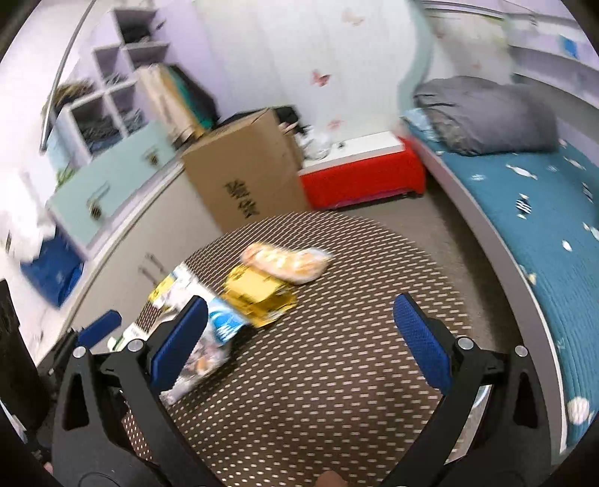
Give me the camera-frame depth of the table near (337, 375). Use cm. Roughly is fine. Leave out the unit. 21
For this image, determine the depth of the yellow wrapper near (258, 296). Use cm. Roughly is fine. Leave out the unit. 27
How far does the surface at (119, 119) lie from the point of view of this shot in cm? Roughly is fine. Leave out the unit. 73
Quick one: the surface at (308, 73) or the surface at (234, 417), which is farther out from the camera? surface at (308, 73)
